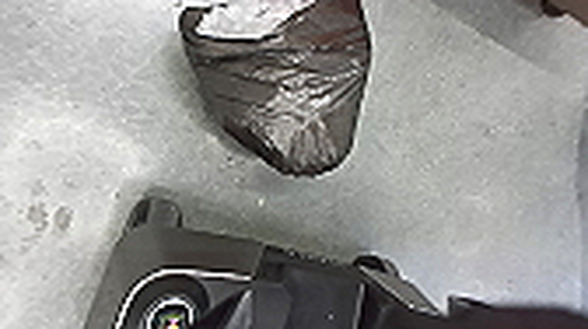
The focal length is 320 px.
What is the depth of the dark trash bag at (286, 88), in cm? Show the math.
Actual size ≈ 26.0 cm
Endpoints: (201, 93), (362, 85)
Apparent size = √((362 - 201)² + (93 - 85)²) = 161 px
Depth = focal length × actual size / apparent size = 320 × 26.0 / 161 = 51.7 cm
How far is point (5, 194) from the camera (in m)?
0.545
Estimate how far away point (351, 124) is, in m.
0.528
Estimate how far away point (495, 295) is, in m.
1.277
